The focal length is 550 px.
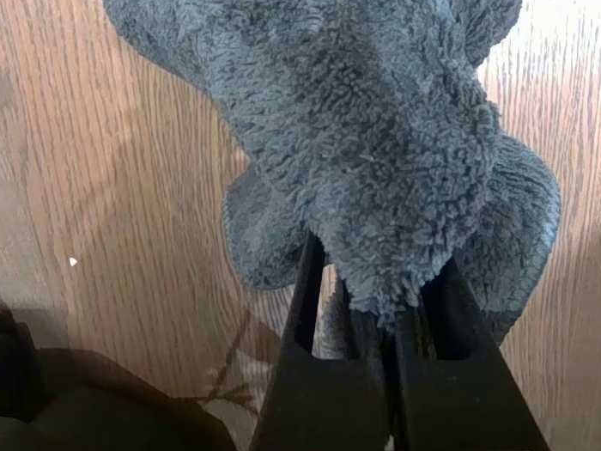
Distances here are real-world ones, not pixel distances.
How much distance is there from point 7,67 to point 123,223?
0.155 metres

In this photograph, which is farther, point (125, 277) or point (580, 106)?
point (125, 277)

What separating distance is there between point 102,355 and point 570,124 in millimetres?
476

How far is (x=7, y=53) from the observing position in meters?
0.438

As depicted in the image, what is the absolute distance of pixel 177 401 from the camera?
1.868 ft

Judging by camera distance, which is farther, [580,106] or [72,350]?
[72,350]

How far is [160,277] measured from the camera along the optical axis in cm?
51.3

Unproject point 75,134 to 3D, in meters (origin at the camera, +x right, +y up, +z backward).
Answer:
(-0.187, 0.075, -0.463)

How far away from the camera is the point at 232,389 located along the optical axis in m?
0.558

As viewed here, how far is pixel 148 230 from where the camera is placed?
0.494m

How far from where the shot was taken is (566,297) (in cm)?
48.5

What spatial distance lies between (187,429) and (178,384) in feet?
0.166

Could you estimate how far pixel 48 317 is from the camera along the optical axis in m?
0.538

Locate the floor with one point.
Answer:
[29, 111]

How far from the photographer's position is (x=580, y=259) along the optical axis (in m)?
0.468

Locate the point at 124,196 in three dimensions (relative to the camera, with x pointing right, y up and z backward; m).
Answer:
(-0.151, 0.025, -0.482)

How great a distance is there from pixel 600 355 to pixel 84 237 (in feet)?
1.608

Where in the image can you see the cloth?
(357, 85)
